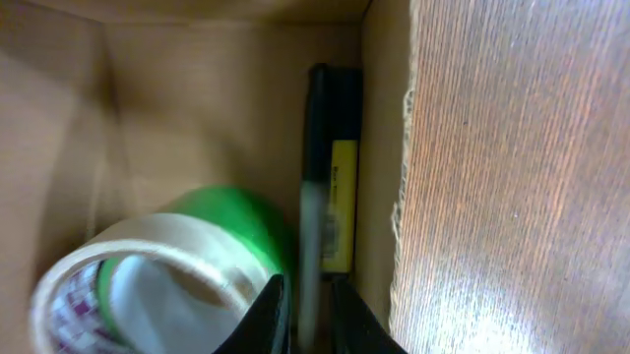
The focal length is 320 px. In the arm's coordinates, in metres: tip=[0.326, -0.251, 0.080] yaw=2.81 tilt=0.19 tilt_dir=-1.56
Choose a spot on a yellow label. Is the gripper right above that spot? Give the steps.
Yellow label: at (342, 198)
Spot straight below the gripper: (322, 207)
Gap right in the picture ≈ 0.009 m
Gap up in the picture ≈ 0.004 m
Picture right, in the arm's axes = (cos(yaw), sin(yaw)) = (cos(2.81), sin(2.81)) = (-0.946, 0.326)
Picture up, in the arm's axes = (-sin(yaw), cos(yaw)) = (-0.326, -0.946)
Move = gap right × picture right + gap up × picture up = 0.009 × (-0.946, 0.326) + 0.004 × (-0.326, -0.946) = (-0.010, -0.001) m
Goal = tip + move = (0.326, -0.251) + (-0.010, -0.001) = (0.316, -0.252) m
Length of the move = √((-0.010)² + (-0.001)²) = 0.010 m
Lined up (within 0.02 m)? 0.010 < 0.02, so yes
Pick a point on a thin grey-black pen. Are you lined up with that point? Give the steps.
Thin grey-black pen: at (313, 198)
Spot straight below the gripper: (322, 207)
Gap right in the picture ≈ -0.005 m
Gap up in the picture ≈ 0.003 m
Picture right, in the arm's axes = (cos(yaw), sin(yaw)) = (cos(2.81), sin(2.81)) = (-0.946, 0.326)
Picture up, in the arm's axes = (-sin(yaw), cos(yaw)) = (-0.326, -0.946)
Move = gap right × picture right + gap up × picture up = -0.005 × (-0.946, 0.326) + 0.003 × (-0.326, -0.946) = (0.004, -0.004) m
Goal = tip + move = (0.326, -0.251) + (0.004, -0.004) = (0.330, -0.255) m
Length of the move = √(0.004² + (-0.004)²) = 0.006 m
Lined up (within 0.02 m)? 0.006 < 0.02, so yes
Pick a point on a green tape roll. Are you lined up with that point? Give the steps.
Green tape roll: at (241, 221)
Spot straight below the gripper: (322, 207)
Gap right in the picture ≈ -0.037 m
Gap up in the picture ≈ -0.002 m
Picture right, in the arm's axes = (cos(yaw), sin(yaw)) = (cos(2.81), sin(2.81)) = (-0.946, 0.326)
Picture up, in the arm's axes = (-sin(yaw), cos(yaw)) = (-0.326, -0.946)
Move = gap right × picture right + gap up × picture up = -0.037 × (-0.946, 0.326) + (-0.002) × (-0.326, -0.946) = (0.036, -0.010) m
Goal = tip + move = (0.326, -0.251) + (0.036, -0.010) = (0.362, -0.261) m
Length of the move = √(0.036² + (-0.010)²) = 0.037 m
Lined up (within 0.02 m)? 0.037 ≥ 0.02, so no
